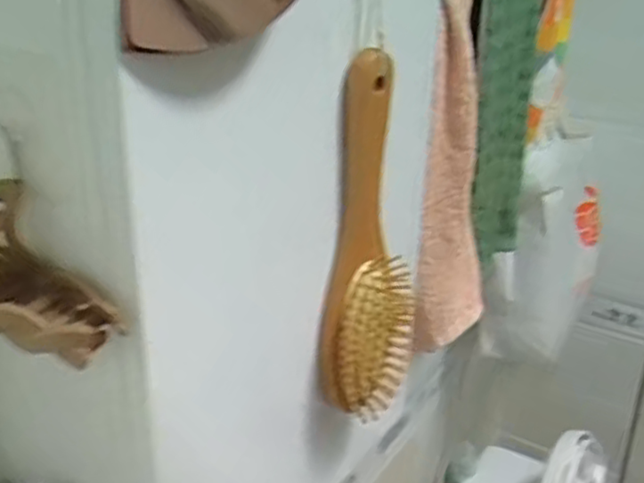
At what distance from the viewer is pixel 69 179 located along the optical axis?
10.42 inches

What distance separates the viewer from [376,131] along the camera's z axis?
0.364 meters

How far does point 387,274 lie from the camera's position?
0.398 m

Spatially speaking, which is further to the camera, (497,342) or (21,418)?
(497,342)

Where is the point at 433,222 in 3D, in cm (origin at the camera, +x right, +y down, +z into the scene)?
(9.0, -1.5, 55.4)

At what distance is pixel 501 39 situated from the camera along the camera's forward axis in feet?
2.327

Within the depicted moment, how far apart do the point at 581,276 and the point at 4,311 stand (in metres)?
0.874

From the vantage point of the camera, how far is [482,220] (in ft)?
2.599

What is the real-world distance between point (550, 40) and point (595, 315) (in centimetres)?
59.5

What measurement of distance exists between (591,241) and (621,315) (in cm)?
35.2

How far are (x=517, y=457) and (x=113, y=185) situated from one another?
3.602 ft

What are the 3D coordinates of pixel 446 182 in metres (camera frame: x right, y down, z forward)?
(0.101, -0.048, 0.556)

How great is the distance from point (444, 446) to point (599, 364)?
45.3 cm

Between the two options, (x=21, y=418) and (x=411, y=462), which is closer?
(x=21, y=418)

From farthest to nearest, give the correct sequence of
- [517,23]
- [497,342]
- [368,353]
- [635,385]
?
1. [635,385]
2. [497,342]
3. [517,23]
4. [368,353]

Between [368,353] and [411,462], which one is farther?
[411,462]

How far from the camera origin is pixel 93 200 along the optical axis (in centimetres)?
26.3

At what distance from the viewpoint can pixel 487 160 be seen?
76.6 centimetres

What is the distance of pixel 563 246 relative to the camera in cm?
95.4

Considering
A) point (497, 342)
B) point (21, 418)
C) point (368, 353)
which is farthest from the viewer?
point (497, 342)

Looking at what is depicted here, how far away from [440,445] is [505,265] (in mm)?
385

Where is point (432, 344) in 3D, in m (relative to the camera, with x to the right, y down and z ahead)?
(0.093, 0.087, 0.580)

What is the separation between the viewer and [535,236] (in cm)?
91.6
